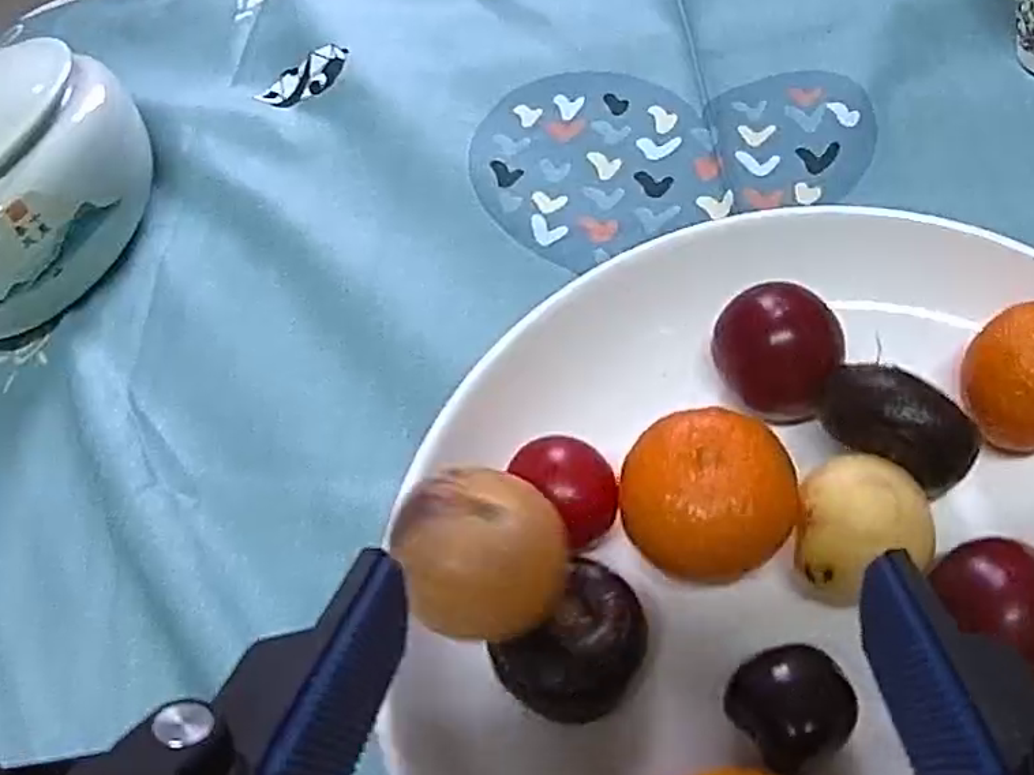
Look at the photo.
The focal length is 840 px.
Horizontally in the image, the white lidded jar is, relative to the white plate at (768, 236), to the left.
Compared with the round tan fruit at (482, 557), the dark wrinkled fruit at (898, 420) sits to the right in the photo.
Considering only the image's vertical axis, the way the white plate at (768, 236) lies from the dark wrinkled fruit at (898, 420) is up.
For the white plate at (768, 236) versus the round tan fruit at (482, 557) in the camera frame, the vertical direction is up.
